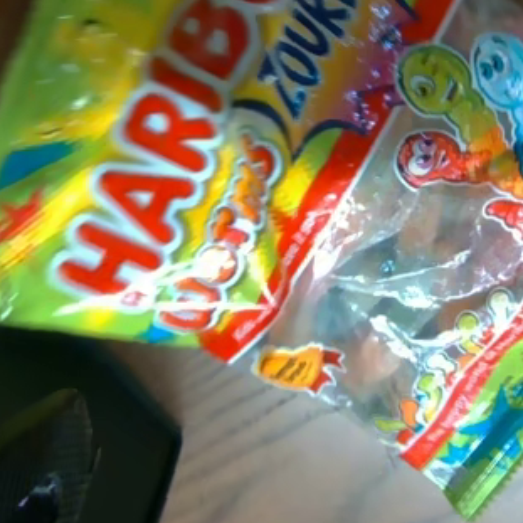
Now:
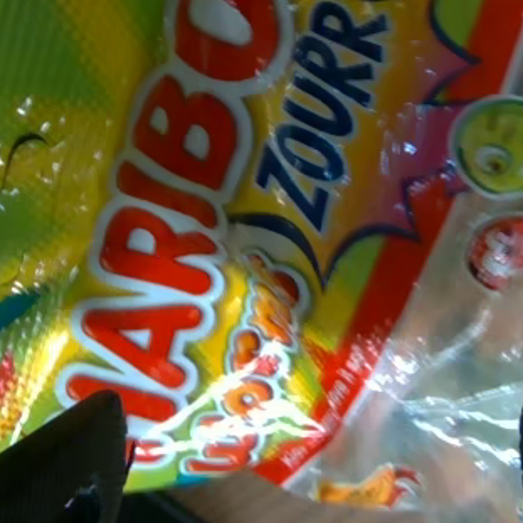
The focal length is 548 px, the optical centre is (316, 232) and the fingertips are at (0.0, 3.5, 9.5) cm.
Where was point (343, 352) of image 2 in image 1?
[299, 218]
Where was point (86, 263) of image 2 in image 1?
[112, 132]
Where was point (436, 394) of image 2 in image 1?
[365, 273]
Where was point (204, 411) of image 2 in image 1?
[182, 270]
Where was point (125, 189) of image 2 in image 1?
[154, 77]
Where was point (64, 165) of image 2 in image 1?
[114, 50]
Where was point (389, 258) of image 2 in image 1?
[342, 146]
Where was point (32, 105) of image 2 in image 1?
out of view
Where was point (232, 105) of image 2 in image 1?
[248, 18]
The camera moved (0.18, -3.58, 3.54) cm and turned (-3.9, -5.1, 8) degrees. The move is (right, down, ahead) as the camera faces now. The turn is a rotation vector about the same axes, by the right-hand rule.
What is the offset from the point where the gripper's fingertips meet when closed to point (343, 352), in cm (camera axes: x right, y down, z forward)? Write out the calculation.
In image 1: (299, 218)
Lens distortion: small
With the camera's turn undone = (299, 218) rotated by (3.9, 5.1, -8) degrees = (343, 180)
Shift in y = 180 - 352 = -172 px
Pixels from centre = 180 - 232 = -52 px
Depth = (focal length · move down - pixels from centre · move ahead) / shift = (548 · (-3.58) - (-52) · 3.54) / (-172) = (-1961.84 - (-184.08)) / (-172) = -1777.76 / (-172) = 10.3 cm
Right of the camera = (x - centre x) · depth / focal length = (343 - 316) · 10.3 / 548 = 0.5 cm
Down from the camera = (y - centre y) · depth / focal length = (352 - 232) · 10.3 / 548 = 2.3 cm
Offset = (right, down, depth) - fingertips = (0.5, 2.3, 10.3) - (0.0, 3.5, 9.5) = (0.5, -1.2, 0.8) cm
Would the fingertips close on that exact spot? maybe
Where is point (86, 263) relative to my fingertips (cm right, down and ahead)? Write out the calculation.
In image 1: (112, 132)
Lens distortion: small
With the camera's turn undone = (112, 132) rotated by (3.9, 5.1, -8) degrees = (149, 122)
Shift in y = 122 - 263 = -141 px
Pixels from centre = 122 - 232 = -110 px
Depth = (focal length · move down - pixels from centre · move ahead) / shift = (548 · (-3.58) - (-110) · 3.54) / (-141) = (-1961.84 - (-389.4)) / (-141) = -1572.44 / (-141) = 11.2 cm
Right of the camera = (x - centre x) · depth / focal length = (86 - 316) · 11.2 / 548 = -4.7 cm
Down from the camera = (y - centre y) · depth / focal length = (263 - 232) · 11.2 / 548 = 0.6 cm
Offset = (right, down, depth) - fingertips = (-4.7, 0.6, 11.2) - (0.0, 3.5, 9.5) = (-4.7, -2.9, 1.7) cm
Would the fingertips close on that exact spot? no
